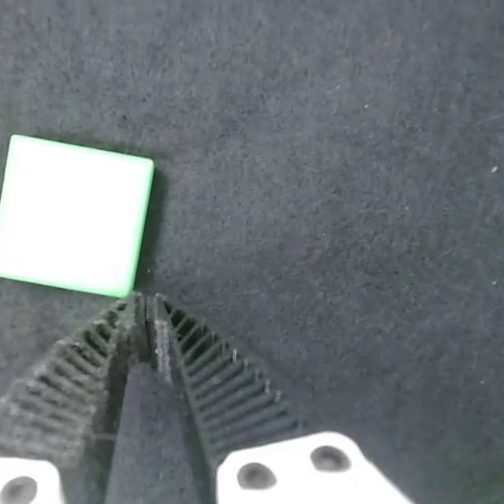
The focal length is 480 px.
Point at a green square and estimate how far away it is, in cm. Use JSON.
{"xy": [72, 214], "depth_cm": 12.0}
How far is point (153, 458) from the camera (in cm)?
13.4
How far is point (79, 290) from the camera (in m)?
0.12
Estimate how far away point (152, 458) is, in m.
0.13
